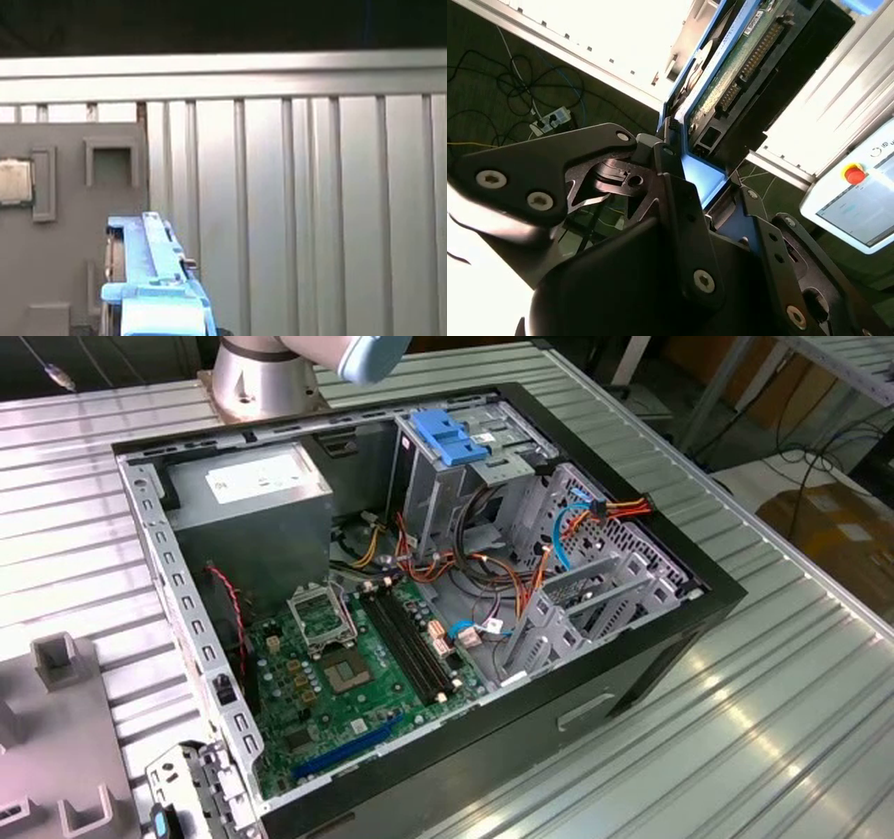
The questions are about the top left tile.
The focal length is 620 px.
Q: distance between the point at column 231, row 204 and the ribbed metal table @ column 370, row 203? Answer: ~117 mm
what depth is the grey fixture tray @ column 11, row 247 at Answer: ~469 mm
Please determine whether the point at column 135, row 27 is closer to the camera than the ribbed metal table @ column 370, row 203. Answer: nope
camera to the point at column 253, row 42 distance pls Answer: ~1359 mm
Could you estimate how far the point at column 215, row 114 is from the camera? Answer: ~509 mm
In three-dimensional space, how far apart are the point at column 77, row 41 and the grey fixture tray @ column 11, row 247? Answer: ~882 mm
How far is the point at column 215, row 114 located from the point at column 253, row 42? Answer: ~883 mm
